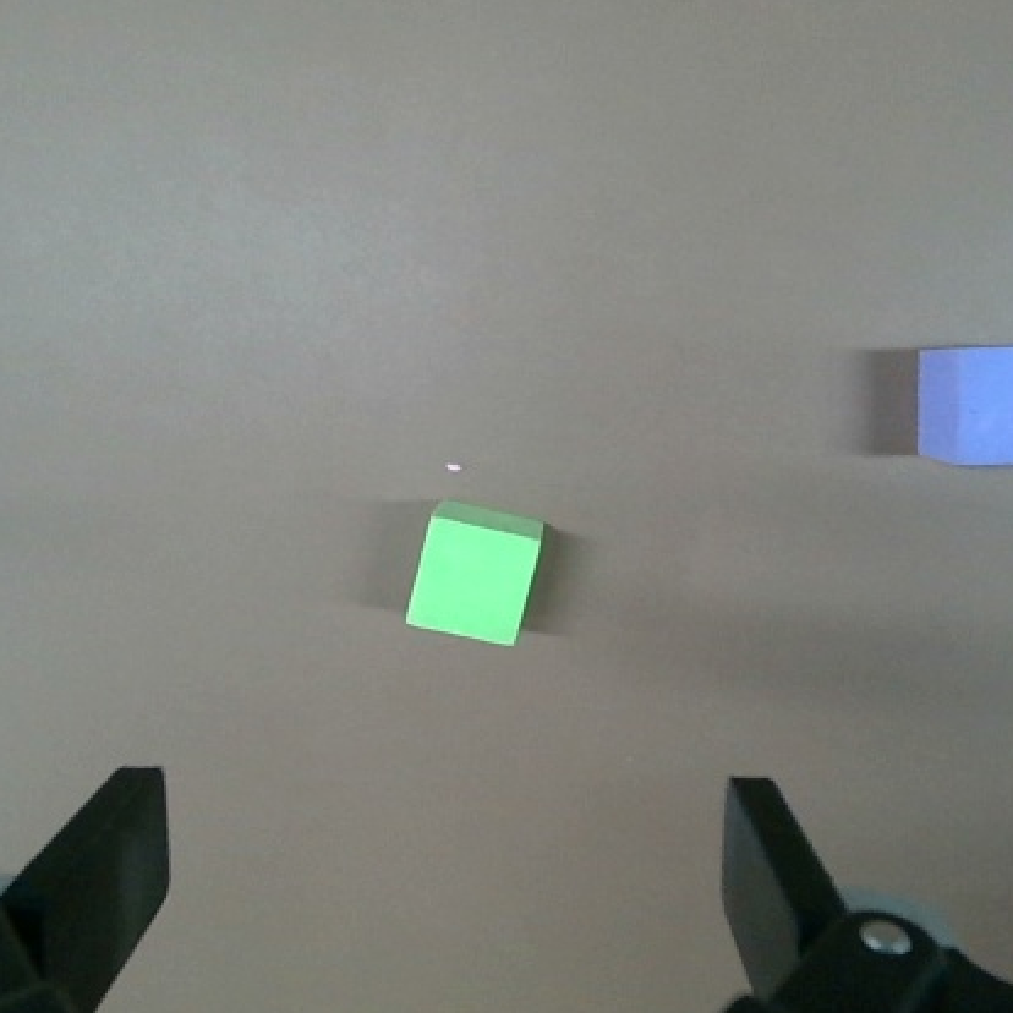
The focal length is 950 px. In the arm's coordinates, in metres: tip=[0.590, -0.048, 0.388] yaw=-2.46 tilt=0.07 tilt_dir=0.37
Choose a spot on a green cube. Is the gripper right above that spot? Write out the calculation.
Green cube: pixel (480, 551)
Going straight down, the gripper lands at: (528, 540)
Error right in the picture: about -0.026 m
Error up in the picture: about -0.006 m
Picture right, in the arm's axes = (cos(yaw), sin(yaw)) = (cos(-2.46), sin(-2.46)) = (-0.777, -0.630)
Picture up, in the arm's axes = (-sin(yaw), cos(yaw)) = (0.630, -0.777)
Move = error right * picture right + error up * picture up = -0.026 * (-0.777, -0.630) + (-0.006) * (0.630, -0.777) = (0.016, 0.021) m
Target = tip + move = (0.590, -0.048) + (0.016, 0.021) = (0.606, -0.027) m
Distance to move = sqrt(0.016^2 + 0.021^2) = 0.026 m
Lined up (within 0.02 m)? 0.026 >= 0.02, so no
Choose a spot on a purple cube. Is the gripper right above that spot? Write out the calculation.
Purple cube: pixel (1006, 404)
Going straight down, the gripper lands at: (528, 540)
Error right in the picture: about 0.242 m
Error up in the picture: about 0.066 m
Picture right, in the arm's axes = (cos(yaw), sin(yaw)) = (cos(-2.46), sin(-2.46)) = (-0.777, -0.630)
Picture up, in the arm's axes = (-sin(yaw), cos(yaw)) = (0.630, -0.777)
Move = error right * picture right + error up * picture up = 0.242 * (-0.777, -0.630) + 0.066 * (0.630, -0.777) = (-0.146, -0.204) m
Target = tip + move = (0.590, -0.048) + (-0.146, -0.204) = (0.444, -0.252) m
Distance to move = sqrt((-0.146)^2 + (-0.204)^2) = 0.251 m
Lined up (within 0.02 m)? 0.251 >= 0.02, so no
